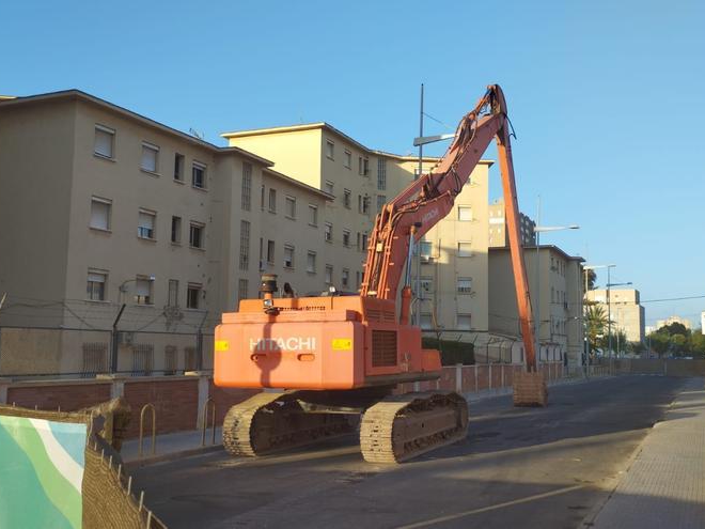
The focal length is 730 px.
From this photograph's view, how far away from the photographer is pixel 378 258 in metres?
14.2

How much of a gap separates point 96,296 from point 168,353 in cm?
324

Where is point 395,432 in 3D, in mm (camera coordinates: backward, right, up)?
(-12034, 718, -2773)

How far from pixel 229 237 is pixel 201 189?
236 cm

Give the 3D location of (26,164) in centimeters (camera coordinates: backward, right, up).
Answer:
(-2625, -1148, 354)

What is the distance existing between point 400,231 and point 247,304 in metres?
3.38

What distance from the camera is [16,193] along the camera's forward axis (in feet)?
86.3

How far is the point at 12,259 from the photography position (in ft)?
85.5

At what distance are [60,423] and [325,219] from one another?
3854 cm

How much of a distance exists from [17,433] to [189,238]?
2736cm

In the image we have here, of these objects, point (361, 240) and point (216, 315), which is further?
point (361, 240)

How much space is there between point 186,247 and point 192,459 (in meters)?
18.4

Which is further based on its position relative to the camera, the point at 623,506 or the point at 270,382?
the point at 270,382

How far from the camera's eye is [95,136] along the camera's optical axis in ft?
87.0

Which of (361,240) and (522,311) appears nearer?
(522,311)

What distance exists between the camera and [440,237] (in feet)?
188

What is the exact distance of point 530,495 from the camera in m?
9.38

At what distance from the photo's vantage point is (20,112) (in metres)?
26.5

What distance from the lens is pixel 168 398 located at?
52.9ft

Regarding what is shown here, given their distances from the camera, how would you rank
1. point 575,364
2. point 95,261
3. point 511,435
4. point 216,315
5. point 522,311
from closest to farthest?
point 511,435 < point 522,311 < point 95,261 < point 216,315 < point 575,364

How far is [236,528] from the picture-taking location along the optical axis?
7.75 meters

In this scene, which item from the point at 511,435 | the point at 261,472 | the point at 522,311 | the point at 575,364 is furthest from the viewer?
the point at 575,364

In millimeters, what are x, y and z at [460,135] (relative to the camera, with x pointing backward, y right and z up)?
(-18083, 2707, 3224)
